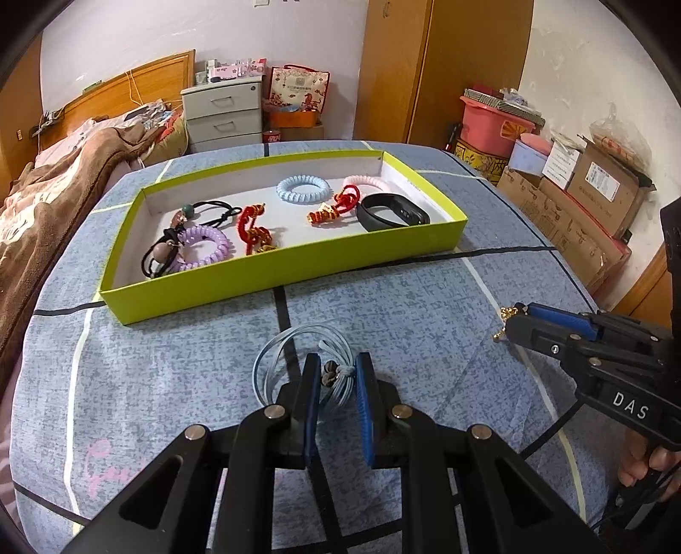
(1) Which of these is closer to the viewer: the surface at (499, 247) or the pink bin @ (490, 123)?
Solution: The surface at (499, 247).
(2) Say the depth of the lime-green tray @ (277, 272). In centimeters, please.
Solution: 15.8 centimeters.
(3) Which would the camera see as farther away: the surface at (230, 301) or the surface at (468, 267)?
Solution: The surface at (468, 267).
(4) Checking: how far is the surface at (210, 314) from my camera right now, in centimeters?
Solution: 15.0 centimeters.
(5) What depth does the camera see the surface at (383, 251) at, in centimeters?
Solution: 17.9 centimeters.
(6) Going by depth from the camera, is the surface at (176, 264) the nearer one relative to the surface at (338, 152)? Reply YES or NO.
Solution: YES.
